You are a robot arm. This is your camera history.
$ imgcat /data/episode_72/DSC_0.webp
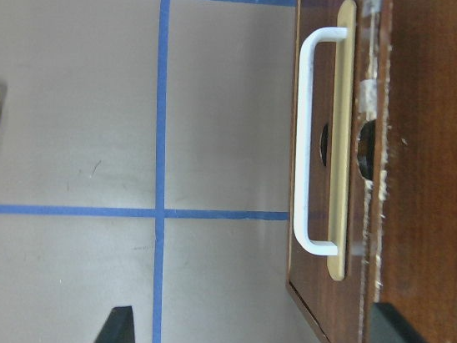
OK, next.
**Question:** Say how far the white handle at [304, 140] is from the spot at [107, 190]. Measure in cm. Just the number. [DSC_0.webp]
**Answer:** 23.9

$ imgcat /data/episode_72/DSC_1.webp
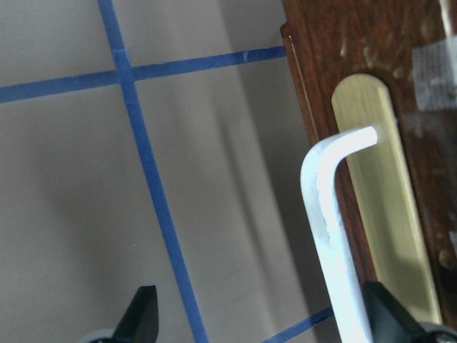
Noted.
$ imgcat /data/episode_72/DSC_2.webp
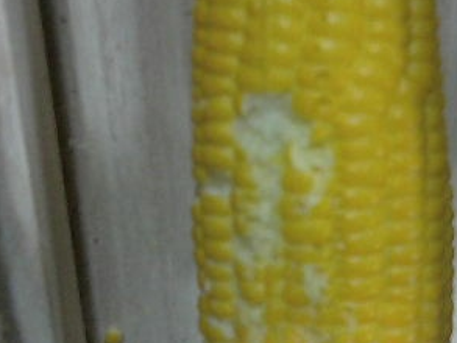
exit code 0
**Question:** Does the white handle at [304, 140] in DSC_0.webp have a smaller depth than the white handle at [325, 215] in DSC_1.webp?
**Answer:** No

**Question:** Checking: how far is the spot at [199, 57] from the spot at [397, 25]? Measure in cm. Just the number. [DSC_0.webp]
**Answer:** 24.0

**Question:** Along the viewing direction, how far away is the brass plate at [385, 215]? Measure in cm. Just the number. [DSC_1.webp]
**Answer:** 15.8

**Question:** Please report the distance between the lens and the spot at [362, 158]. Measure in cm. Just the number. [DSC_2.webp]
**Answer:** 11.0

